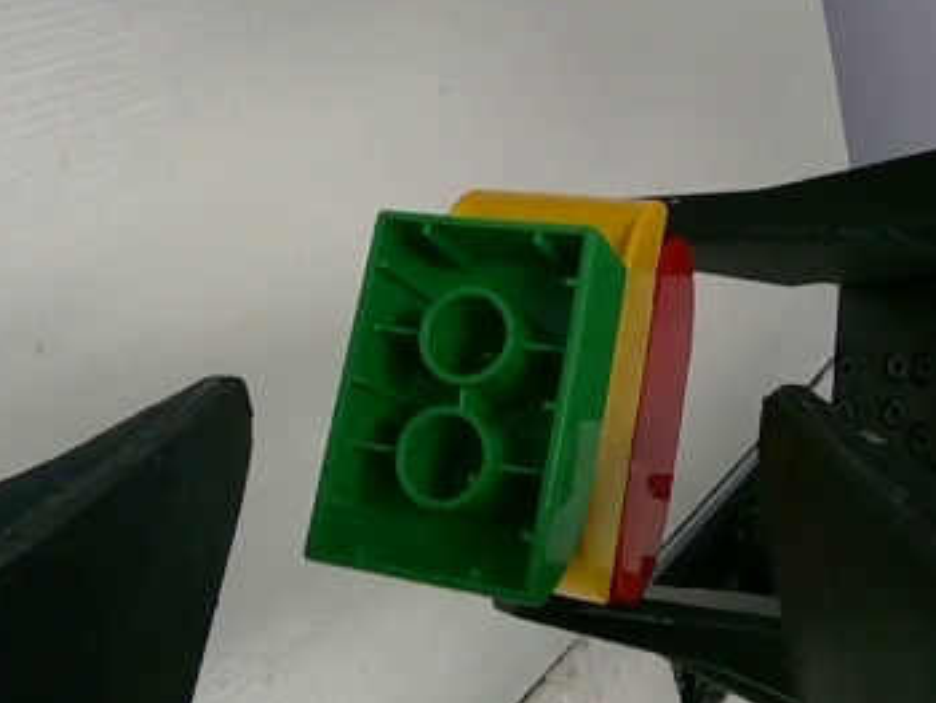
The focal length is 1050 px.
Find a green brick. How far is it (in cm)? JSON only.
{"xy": [482, 346], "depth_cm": 14.1}
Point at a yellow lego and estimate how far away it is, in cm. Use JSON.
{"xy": [632, 225], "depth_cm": 15.5}
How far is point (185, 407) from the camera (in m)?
0.129
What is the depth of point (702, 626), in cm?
17.3
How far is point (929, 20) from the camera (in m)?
0.752
